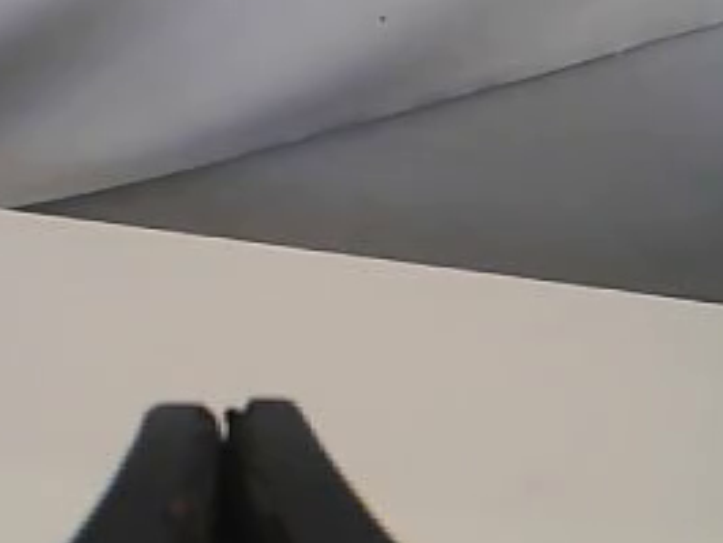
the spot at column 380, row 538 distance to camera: 91 millimeters
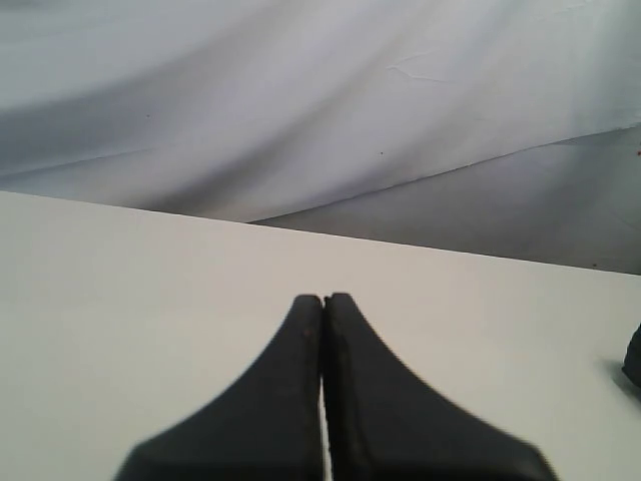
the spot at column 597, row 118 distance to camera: 920 millimeters
